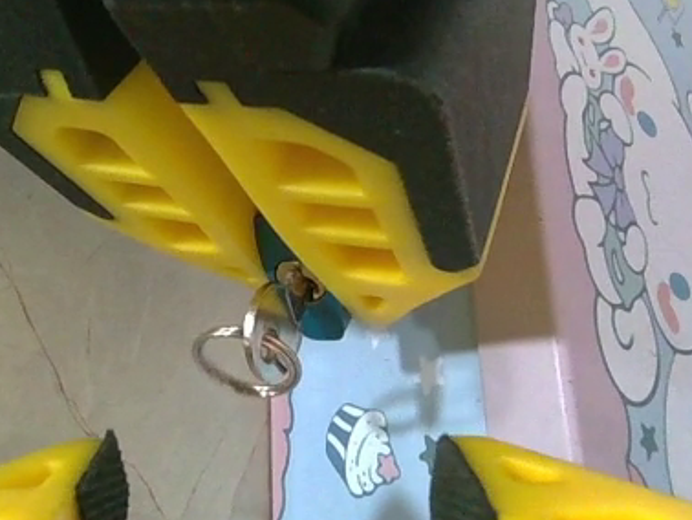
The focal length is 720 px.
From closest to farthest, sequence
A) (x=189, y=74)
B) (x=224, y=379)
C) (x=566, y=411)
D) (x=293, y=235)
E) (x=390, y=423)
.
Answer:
(x=189, y=74)
(x=293, y=235)
(x=566, y=411)
(x=390, y=423)
(x=224, y=379)

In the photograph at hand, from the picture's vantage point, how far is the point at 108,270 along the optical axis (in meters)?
0.144

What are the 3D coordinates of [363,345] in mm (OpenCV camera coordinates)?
(3, 16, 142)

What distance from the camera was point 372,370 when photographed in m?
0.139

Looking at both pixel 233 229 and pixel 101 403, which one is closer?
pixel 233 229

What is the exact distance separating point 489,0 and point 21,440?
0.355 ft

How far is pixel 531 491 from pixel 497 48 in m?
0.045

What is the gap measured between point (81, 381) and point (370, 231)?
7.9cm

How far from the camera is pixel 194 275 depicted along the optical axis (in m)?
0.158

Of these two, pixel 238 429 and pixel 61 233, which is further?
pixel 238 429

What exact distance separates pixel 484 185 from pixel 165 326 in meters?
0.094

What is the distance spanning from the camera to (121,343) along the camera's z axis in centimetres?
14.2

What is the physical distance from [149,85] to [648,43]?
13.5 centimetres

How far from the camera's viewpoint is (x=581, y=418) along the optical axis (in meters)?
0.112

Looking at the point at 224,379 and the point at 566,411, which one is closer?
the point at 566,411

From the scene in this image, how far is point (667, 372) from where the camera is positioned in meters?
0.135

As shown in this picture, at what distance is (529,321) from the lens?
0.382ft

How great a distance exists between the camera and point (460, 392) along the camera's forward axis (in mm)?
122

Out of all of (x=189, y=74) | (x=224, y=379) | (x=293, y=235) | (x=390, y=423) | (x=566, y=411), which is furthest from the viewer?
(x=224, y=379)

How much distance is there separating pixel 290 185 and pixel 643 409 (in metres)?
0.080

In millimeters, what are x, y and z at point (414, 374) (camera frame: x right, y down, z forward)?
(12, 20, 131)

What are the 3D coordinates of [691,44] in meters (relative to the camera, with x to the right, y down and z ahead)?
(0.088, -0.055, 0.189)

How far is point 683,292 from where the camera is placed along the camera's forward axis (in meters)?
0.149
